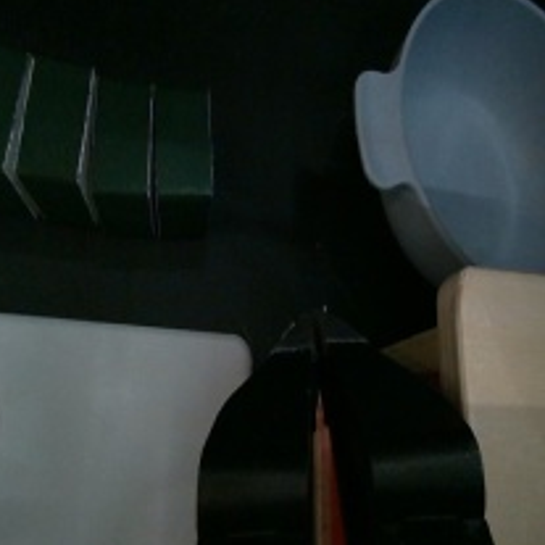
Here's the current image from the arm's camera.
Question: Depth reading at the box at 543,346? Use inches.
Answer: Close to 4.5 inches.

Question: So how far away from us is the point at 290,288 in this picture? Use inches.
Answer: I'd estimate 8.0 inches.

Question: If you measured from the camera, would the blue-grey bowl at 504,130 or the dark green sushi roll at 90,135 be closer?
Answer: The dark green sushi roll, it seems.

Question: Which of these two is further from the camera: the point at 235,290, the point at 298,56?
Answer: The point at 298,56 is further.

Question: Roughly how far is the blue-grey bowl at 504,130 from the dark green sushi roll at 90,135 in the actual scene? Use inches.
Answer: That's roughly 9.0 inches.

